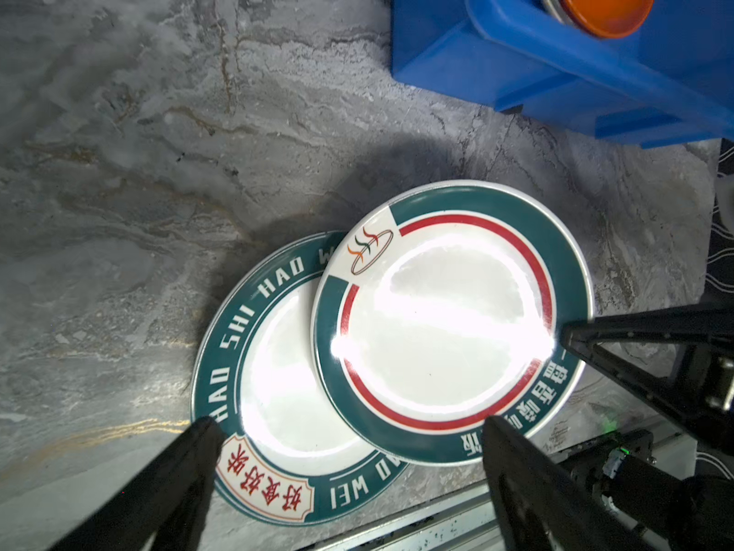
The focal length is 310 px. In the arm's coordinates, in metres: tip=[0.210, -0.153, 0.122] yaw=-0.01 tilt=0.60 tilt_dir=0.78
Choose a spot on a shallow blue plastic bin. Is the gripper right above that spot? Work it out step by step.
Shallow blue plastic bin: at (669, 85)
Where the gripper would land: (273, 339)
Gap right in the picture ≈ 0.244 m
Gap up in the picture ≈ 0.151 m
Picture right, in the arm's axes = (cos(yaw), sin(yaw)) = (cos(-0.01), sin(-0.01)) = (1.000, -0.010)
Picture up, in the arm's axes = (-sin(yaw), cos(yaw)) = (0.010, 1.000)
Move = gap right · picture right + gap up · picture up = 0.244 · (1.000, -0.010) + 0.151 · (0.010, 1.000) = (0.246, 0.149) m
Goal = tip + move = (0.210, -0.153) + (0.246, 0.149) = (0.456, -0.004) m
Distance to move = √(0.246² + 0.149²) = 0.288 m
Lined up (within 0.02 m)? 0.288 ≥ 0.02, so no
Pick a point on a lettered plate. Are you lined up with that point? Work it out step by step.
Lettered plate: at (455, 278)
Where the gripper would land: (273, 339)
Gap right in the picture ≈ 0.114 m
Gap up in the picture ≈ 0.032 m
Picture right, in the arm's axes = (cos(yaw), sin(yaw)) = (cos(-0.01), sin(-0.01)) = (1.000, -0.010)
Picture up, in the arm's axes = (-sin(yaw), cos(yaw)) = (0.010, 1.000)
Move = gap right · picture right + gap up · picture up = 0.114 · (1.000, -0.010) + 0.032 · (0.010, 1.000) = (0.114, 0.031) m
Goal = tip + move = (0.210, -0.153) + (0.114, 0.031) = (0.324, -0.122) m
Distance to move = √(0.114² + 0.031²) = 0.118 m
Lined up (within 0.02 m)? 0.118 ≥ 0.02, so no
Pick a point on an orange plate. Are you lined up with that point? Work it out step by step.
Orange plate: at (605, 18)
Where the gripper would land: (273, 339)
Gap right in the picture ≈ 0.284 m
Gap up in the picture ≈ 0.237 m
Picture right, in the arm's axes = (cos(yaw), sin(yaw)) = (cos(-0.01), sin(-0.01)) = (1.000, -0.010)
Picture up, in the arm's axes = (-sin(yaw), cos(yaw)) = (0.010, 1.000)
Move = gap right · picture right + gap up · picture up = 0.284 · (1.000, -0.010) + 0.237 · (0.010, 1.000) = (0.286, 0.234) m
Goal = tip + move = (0.210, -0.153) + (0.286, 0.234) = (0.496, 0.081) m
Distance to move = √(0.286² + 0.234²) = 0.370 m
Lined up (within 0.02 m)? 0.370 ≥ 0.02, so no
